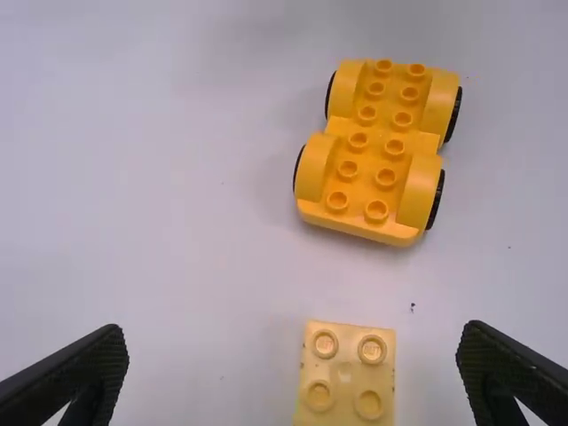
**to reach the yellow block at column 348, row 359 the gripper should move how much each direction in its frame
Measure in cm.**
right 1.9cm, down 2.3cm and forward 1.4cm

